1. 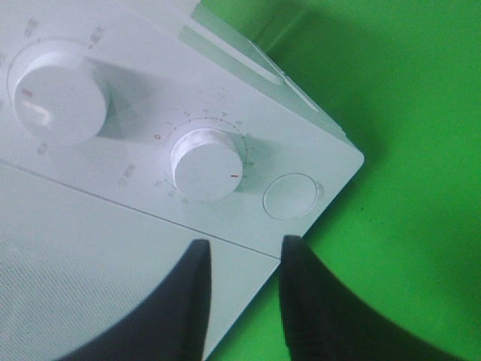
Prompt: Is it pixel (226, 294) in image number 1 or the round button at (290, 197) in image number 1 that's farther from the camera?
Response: Pixel (226, 294) in image number 1

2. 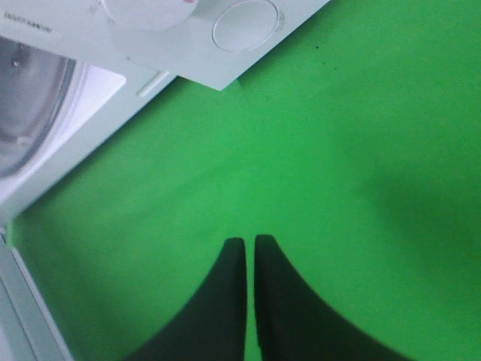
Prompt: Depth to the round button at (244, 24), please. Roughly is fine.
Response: 7 inches

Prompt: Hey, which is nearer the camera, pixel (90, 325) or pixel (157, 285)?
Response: Pixel (157, 285)

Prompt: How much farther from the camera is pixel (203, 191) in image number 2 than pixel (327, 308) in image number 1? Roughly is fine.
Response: 7 inches

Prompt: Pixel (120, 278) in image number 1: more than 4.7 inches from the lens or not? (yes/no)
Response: Yes

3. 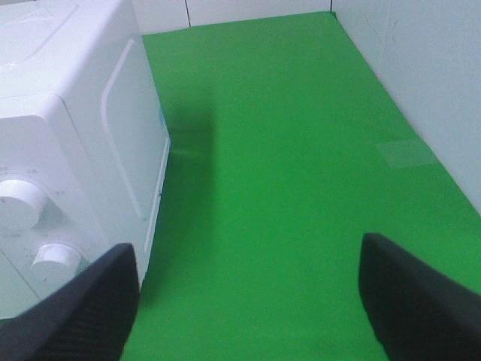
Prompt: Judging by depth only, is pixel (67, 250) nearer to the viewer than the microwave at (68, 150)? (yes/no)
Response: No

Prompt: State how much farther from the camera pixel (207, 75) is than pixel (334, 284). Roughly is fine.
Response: 15 inches

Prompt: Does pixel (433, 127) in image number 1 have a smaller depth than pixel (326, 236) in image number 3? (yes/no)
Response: Yes

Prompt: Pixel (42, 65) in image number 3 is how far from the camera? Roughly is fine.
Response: 12 inches

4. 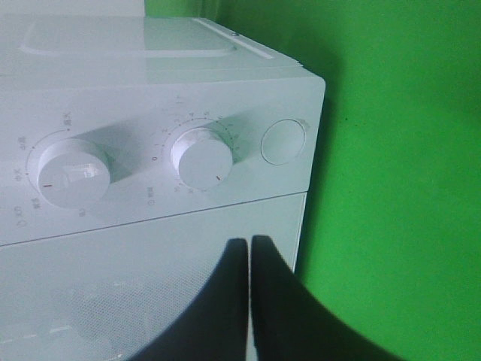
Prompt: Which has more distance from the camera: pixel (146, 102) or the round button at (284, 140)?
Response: The round button at (284, 140)

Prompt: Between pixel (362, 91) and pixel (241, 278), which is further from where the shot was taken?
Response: Pixel (362, 91)

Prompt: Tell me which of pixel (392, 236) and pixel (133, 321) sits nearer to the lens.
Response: Pixel (392, 236)

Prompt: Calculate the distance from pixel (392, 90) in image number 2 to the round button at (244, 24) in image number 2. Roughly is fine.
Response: 3 inches

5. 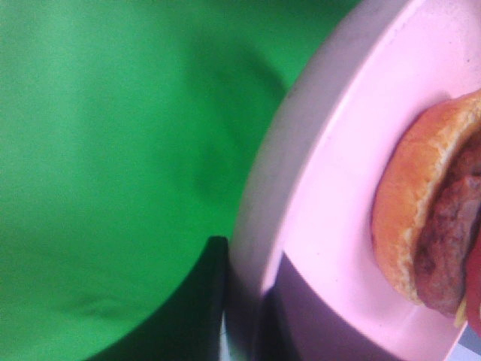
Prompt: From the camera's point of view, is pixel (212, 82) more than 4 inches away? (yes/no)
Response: Yes

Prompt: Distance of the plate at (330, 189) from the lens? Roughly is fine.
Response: 5 inches

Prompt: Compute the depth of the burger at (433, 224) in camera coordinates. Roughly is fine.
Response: 6 inches

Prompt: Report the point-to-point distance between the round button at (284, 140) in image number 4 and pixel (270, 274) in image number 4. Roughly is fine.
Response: 7 inches

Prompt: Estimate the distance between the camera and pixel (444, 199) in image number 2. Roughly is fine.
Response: 7 inches

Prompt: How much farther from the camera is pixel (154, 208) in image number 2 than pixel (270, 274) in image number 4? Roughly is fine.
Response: 7 inches

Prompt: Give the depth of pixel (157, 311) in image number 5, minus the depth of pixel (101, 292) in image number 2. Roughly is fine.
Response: -9 inches

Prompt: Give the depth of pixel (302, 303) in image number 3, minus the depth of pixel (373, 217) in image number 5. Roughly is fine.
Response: 9 inches

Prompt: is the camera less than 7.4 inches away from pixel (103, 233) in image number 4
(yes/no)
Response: No

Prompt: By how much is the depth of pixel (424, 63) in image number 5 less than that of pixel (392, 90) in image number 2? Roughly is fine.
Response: 2 inches

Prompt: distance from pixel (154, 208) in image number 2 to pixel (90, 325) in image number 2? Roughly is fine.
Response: 5 inches

